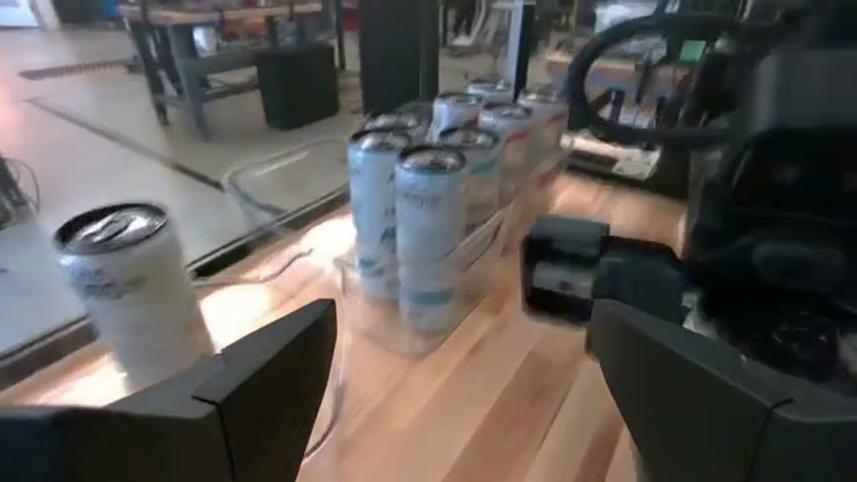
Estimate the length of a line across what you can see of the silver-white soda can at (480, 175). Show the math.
Physical size ≈ 7.7 cm
Edge pixels: (465, 128), (492, 213)
Apparent size = √((492 − 465)² + (213 − 128)²) = 89 px
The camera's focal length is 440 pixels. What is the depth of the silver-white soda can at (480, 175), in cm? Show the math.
Depth = focal length × physical size ÷ apparent size = 440 × 7.7 ÷ 89 = 38.1 cm
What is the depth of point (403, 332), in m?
0.389
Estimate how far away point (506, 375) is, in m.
0.353
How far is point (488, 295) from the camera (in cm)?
43.7
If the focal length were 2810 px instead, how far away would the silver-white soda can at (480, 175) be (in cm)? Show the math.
Depth = focal length × physical size ÷ apparent size = 2810 × 7.7 ÷ 89 = 243.1 cm
